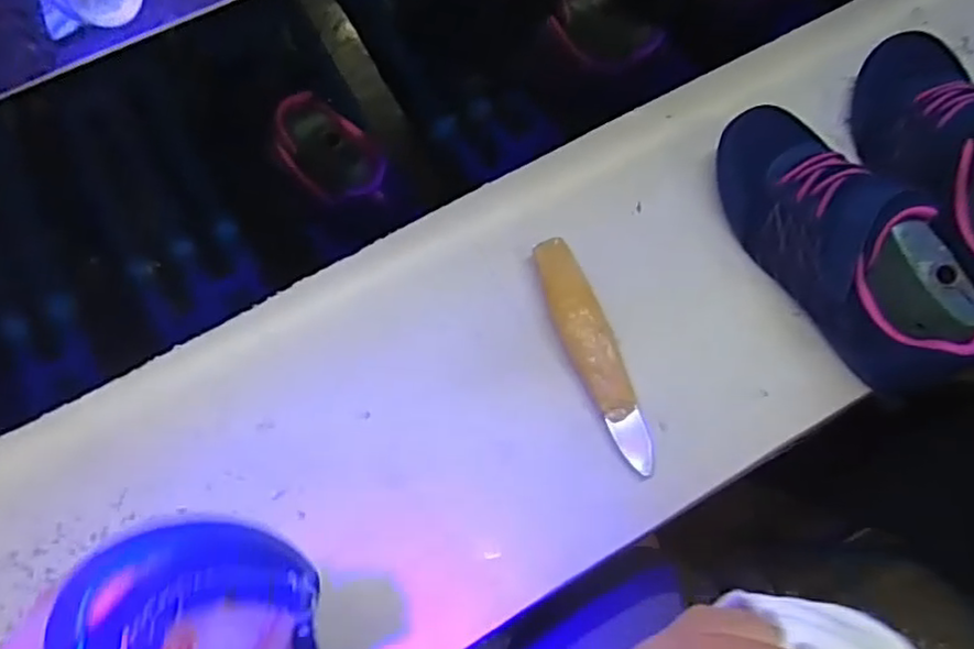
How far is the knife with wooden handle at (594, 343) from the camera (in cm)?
46.8
